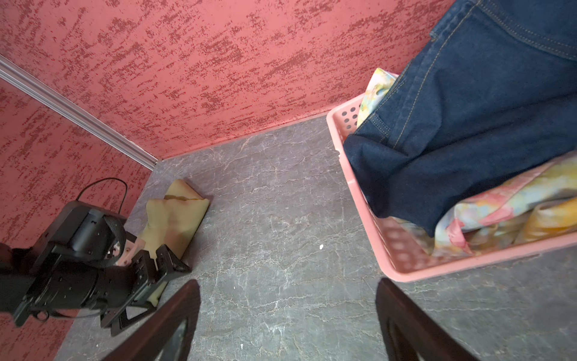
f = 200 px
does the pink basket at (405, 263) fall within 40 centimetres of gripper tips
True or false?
True.
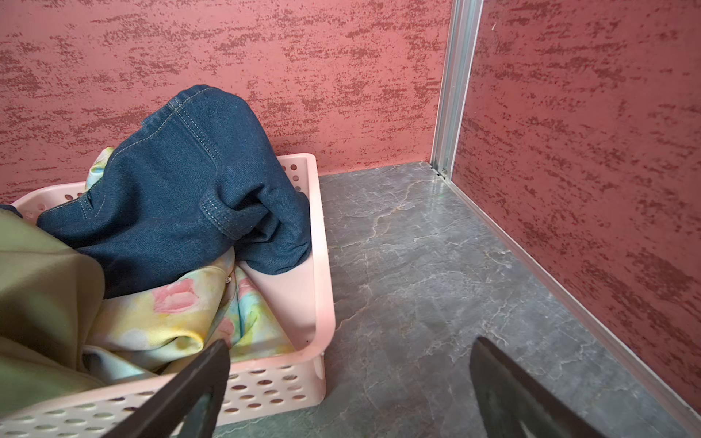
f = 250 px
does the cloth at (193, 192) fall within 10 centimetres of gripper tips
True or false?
False.
